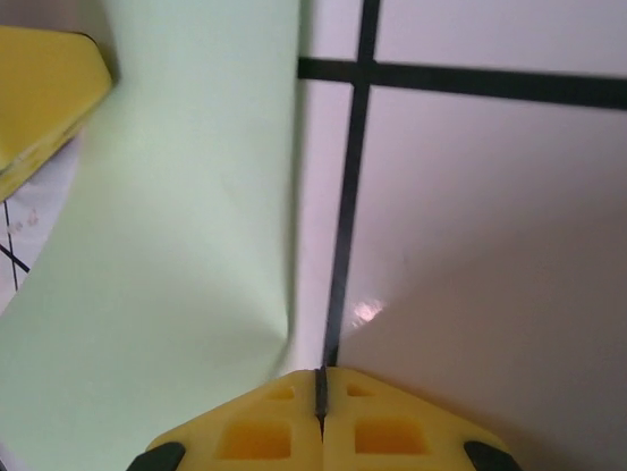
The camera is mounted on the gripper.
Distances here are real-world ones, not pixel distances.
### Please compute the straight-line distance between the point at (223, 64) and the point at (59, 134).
58 millimetres

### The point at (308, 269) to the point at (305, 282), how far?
3 millimetres

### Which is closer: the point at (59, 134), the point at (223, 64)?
the point at (223, 64)

